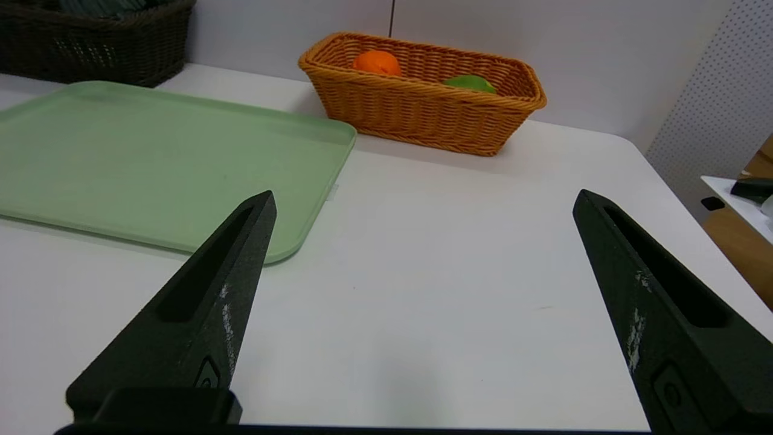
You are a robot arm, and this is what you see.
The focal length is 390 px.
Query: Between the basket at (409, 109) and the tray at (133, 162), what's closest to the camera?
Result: The tray.
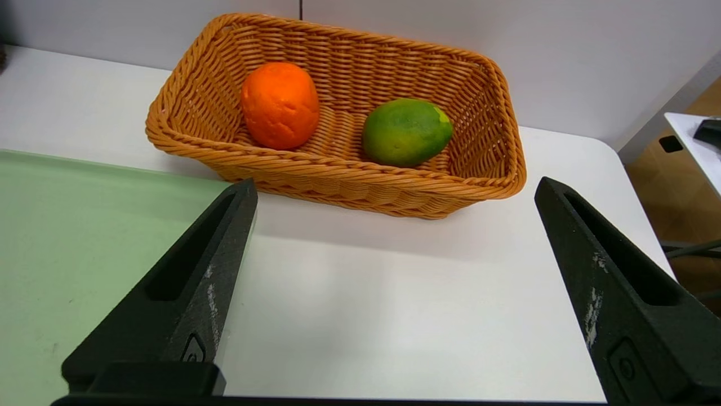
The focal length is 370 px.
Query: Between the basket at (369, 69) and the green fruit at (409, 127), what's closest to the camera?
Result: The green fruit.
